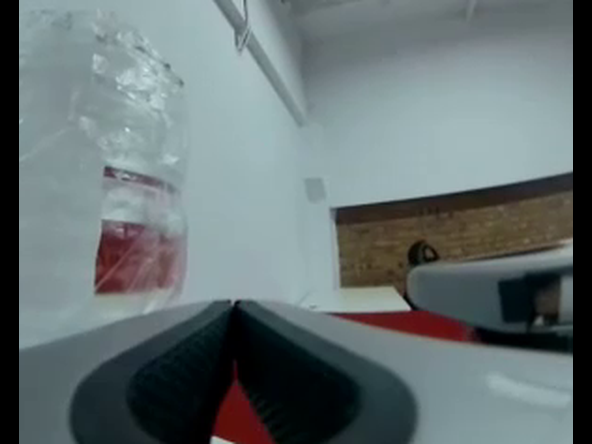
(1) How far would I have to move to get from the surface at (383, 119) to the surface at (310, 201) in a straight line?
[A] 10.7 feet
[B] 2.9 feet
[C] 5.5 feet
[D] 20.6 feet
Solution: [B]
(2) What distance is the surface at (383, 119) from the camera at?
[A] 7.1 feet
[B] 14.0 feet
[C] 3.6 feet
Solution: [A]
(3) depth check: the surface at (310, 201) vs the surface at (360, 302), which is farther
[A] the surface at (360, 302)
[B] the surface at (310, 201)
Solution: [B]
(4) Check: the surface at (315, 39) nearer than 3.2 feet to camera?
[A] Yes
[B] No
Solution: [B]
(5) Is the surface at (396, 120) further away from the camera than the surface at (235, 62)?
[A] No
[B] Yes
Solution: [B]
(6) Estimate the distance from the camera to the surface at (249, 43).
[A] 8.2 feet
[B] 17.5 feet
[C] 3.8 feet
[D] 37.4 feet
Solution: [C]
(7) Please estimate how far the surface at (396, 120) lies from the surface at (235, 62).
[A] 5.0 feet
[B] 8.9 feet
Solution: [A]
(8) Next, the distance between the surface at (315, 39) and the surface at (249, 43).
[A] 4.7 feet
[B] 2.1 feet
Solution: [A]
